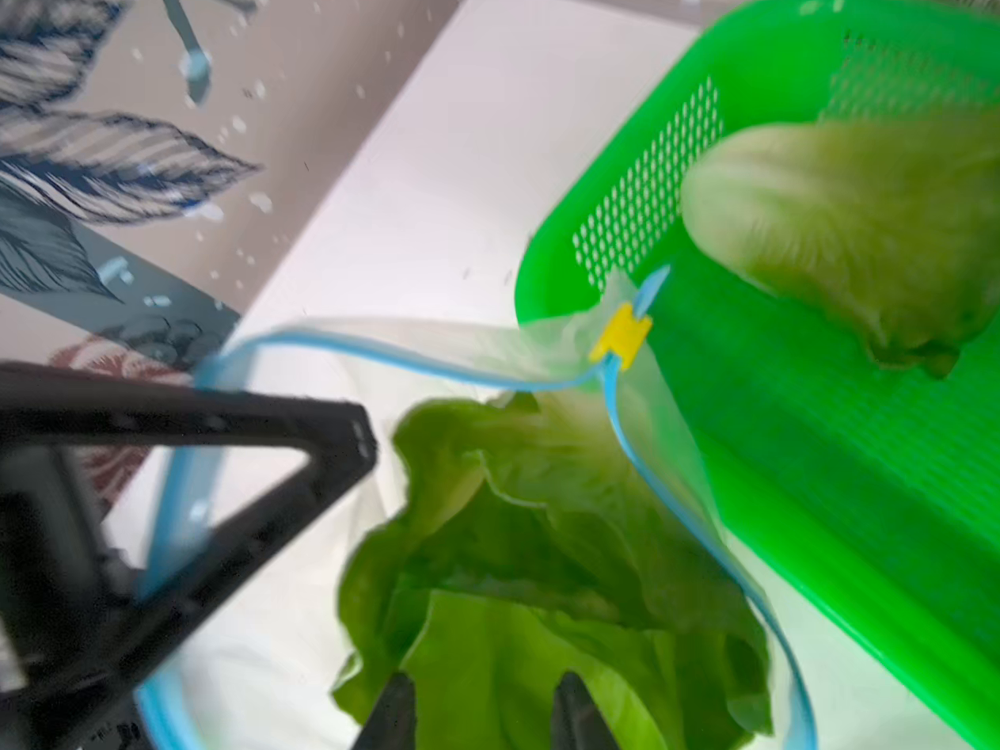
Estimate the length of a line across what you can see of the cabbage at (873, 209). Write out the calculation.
Physical span ~ 12.3 cm
Edge pixels: (866, 119), (887, 366)
Span in pixels = sqrt((887 - 866)**2 + (366 - 119)**2) = 248 px
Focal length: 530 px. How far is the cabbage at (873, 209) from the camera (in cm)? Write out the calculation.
Depth = focal length * physical span / span in pixels = 530 * 12.3 / 248 = 26.3 cm
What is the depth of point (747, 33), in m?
0.324
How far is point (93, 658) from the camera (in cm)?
9.5
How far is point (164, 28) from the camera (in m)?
0.453
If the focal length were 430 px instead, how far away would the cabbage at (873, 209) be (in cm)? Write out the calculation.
Depth = focal length * physical span / span in pixels = 430 * 12.3 / 248 = 21.3 cm
